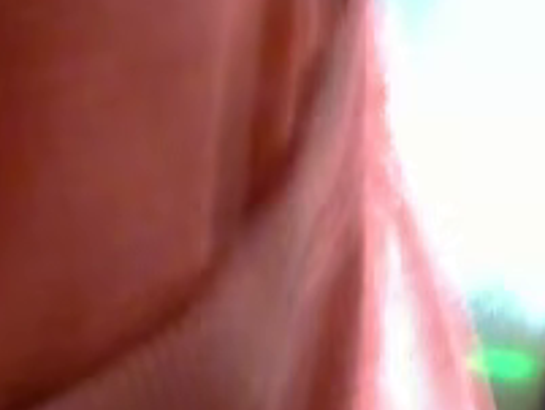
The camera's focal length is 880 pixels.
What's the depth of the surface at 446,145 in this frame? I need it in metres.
0.281 metres
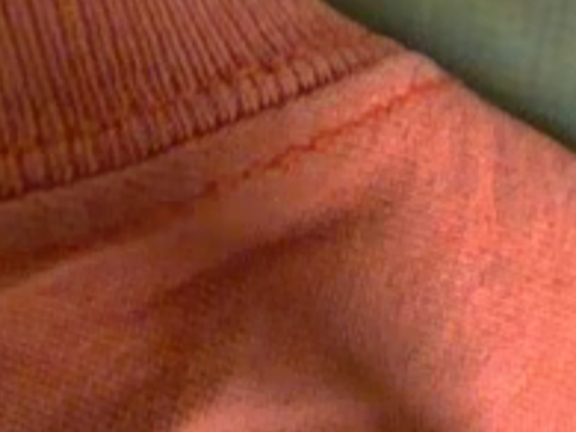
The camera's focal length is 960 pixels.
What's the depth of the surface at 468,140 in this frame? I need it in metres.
0.094 metres
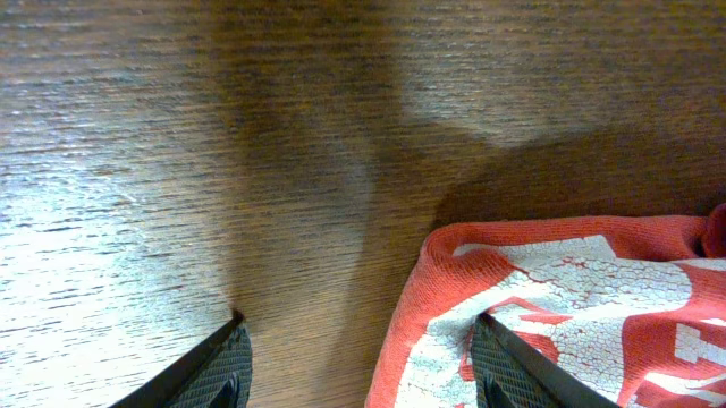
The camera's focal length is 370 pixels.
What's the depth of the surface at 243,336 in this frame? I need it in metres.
0.090 metres
